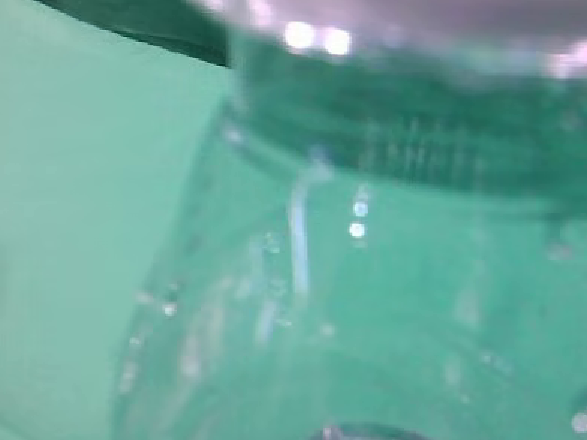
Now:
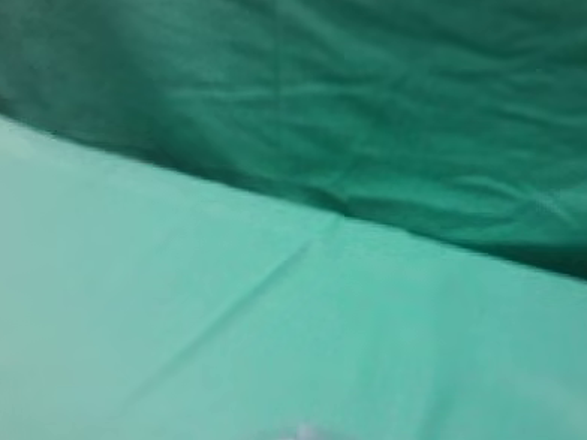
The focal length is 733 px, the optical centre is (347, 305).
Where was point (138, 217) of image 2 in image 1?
[179, 104]
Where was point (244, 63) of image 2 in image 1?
out of view
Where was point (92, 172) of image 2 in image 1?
[133, 60]
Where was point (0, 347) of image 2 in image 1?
[25, 215]
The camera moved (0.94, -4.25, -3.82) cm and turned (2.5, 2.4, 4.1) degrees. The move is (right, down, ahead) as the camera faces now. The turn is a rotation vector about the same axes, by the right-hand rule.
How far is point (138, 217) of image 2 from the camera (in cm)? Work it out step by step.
Match in image 1: (179, 104)
Lens distortion: small
Without the rotation = (179, 104) rotated by (-2.5, -2.4, -4.1) degrees = (135, 150)
Disparity in y = 150 − 217 = -67 px
Pixels from centre = 150 − 305 = -155 px
Depth = (focal length × move down − pixels from centre × move ahead) / disparity = (733 × (-4.25) − (-155) × (-3.82)) / (-67) = (-3115.25 − 592.1) / (-67) = -3707.35 / (-67) = 55.3 cm
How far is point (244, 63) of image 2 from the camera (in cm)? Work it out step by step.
Match in image 1: out of view, so can't triangulate
Estimated depth ≈ 59.0 cm
